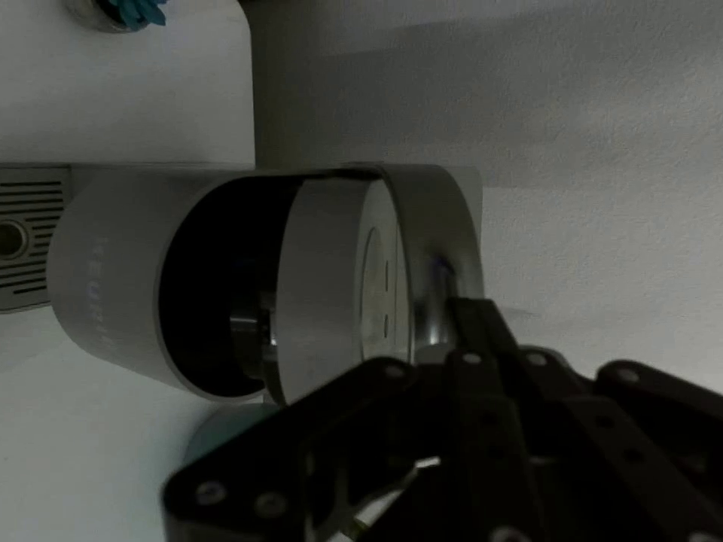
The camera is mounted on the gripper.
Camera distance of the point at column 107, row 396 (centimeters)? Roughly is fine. 51 centimeters
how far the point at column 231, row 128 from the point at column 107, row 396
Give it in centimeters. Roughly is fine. 29 centimeters
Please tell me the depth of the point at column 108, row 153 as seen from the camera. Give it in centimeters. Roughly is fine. 48 centimeters
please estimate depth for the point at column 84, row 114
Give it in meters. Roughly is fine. 0.47 meters
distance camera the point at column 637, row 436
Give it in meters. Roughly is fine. 0.09 meters
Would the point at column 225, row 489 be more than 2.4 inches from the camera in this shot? yes
